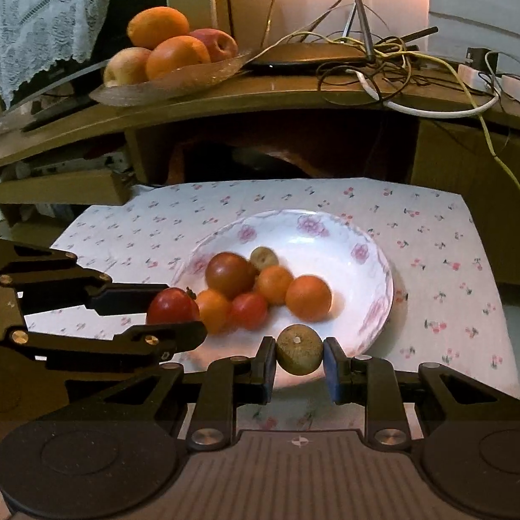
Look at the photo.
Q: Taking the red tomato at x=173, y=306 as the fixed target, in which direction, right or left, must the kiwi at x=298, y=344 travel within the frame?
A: Left.
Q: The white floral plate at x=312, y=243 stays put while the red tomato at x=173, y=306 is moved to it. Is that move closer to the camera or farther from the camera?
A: Farther.
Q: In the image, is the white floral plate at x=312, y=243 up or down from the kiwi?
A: Up.
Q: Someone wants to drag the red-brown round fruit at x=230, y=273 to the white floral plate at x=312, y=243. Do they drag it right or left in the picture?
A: Right.
